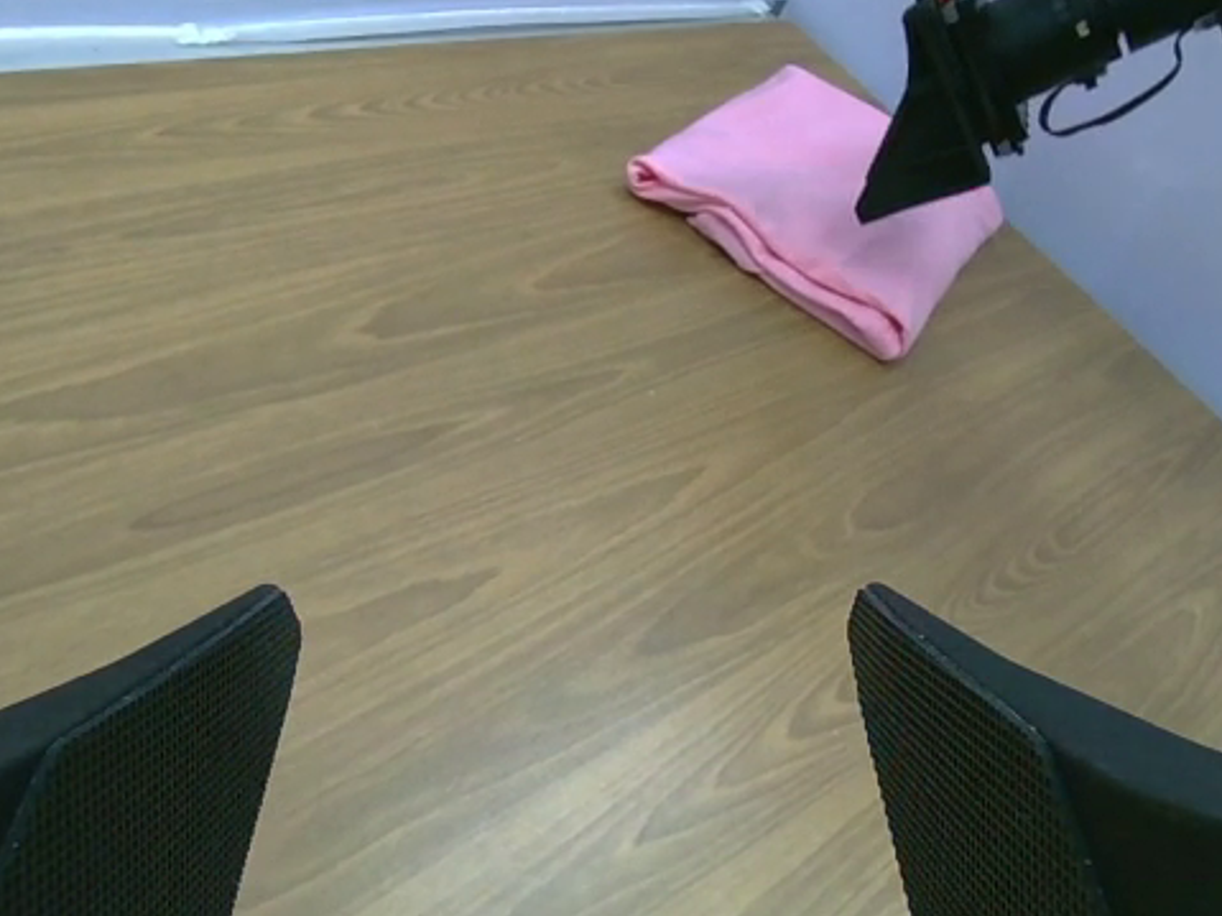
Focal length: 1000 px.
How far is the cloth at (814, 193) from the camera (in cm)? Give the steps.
Real size ≈ 20.4 cm
Opposite edges: (708, 118), (946, 285)
Apparent size = sqrt((946 - 708)^2 + (285 - 118)^2) = 291 px
Depth = focal length * real size / apparent size = 1000 * 20.4 / 291 = 70.1 cm
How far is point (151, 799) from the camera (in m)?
0.103
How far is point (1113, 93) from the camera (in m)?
0.754
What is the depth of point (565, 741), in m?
0.408
